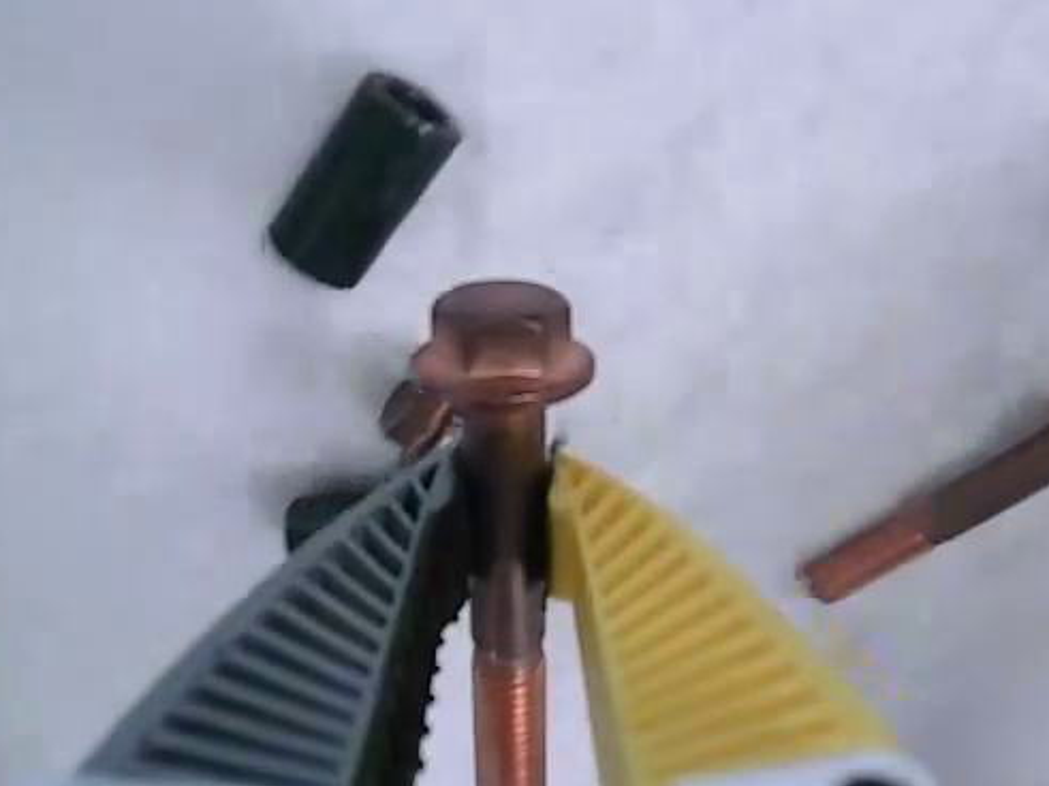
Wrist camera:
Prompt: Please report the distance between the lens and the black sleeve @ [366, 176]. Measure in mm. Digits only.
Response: 154

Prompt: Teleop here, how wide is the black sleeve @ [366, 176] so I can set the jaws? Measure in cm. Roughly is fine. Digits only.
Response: 2

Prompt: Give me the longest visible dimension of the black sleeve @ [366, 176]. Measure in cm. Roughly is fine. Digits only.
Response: 4

